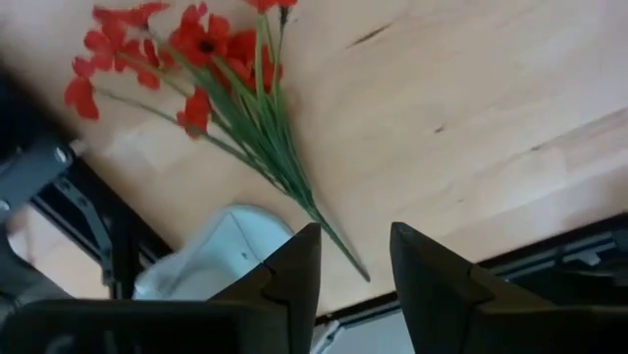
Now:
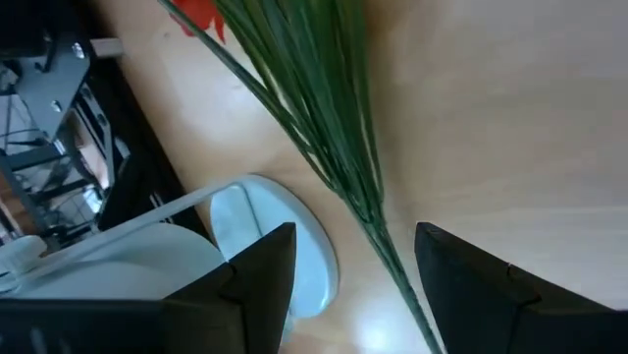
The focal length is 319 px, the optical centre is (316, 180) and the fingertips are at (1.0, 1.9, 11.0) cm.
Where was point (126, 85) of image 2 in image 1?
[92, 172]
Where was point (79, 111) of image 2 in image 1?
[38, 203]
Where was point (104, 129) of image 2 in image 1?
[85, 209]
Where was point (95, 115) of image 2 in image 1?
[73, 200]
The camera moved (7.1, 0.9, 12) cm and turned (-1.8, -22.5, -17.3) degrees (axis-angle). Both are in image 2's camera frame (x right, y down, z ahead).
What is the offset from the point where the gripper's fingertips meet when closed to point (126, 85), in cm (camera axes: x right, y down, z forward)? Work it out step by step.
Same point in image 1: (92, 172)
Lens distortion: small
Corrected for the turn = (92, 172) rotated by (1.8, 22.5, 17.3) degrees = (254, 125)
Parallax in x = 254 - 126 = 128 px
Pixels from centre = 254 - 316 = -62 px
Depth = (focal length · move right - pixels from centre · move ahead) / parallax = (319 · 7.1 - (-62) · 12) / 128 = (2264.9 - (-744)) / 128 = 3008.9 / 128 = 23.5 cm
Right of the camera ≈ -14.3 cm
Down from the camera ≈ -7.1 cm
From the fingertips = (right, down, depth) - fingertips = (-14.3, -7.1, 23.5) - (1.0, 1.9, 11.0) = (-15.3, -9.0, 12.5) cm
Between the fingers? no
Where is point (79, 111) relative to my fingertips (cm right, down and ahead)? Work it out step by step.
Same point in image 1: (38, 203)
Lens distortion: small
Corrected for the turn = (38, 203) rotated by (1.8, 22.5, 17.3) degrees = (213, 139)
Parallax in x = 213 - 79 = 134 px
Pixels from centre = 213 - 316 = -103 px
Depth = (focal length · move right - pixels from centre · move ahead) / parallax = (319 · 7.1 - (-103) · 12) / 134 = (2264.9 - (-1236)) / 134 = 3500.9 / 134 = 26.1 cm
Right of the camera ≈ -19.7 cm
Down from the camera ≈ -5.7 cm
From the fingertips = (right, down, depth) - fingertips = (-19.7, -5.7, 26.1) - (1.0, 1.9, 11.0) = (-20.7, -7.6, 15.1) cm
Between the fingers? no
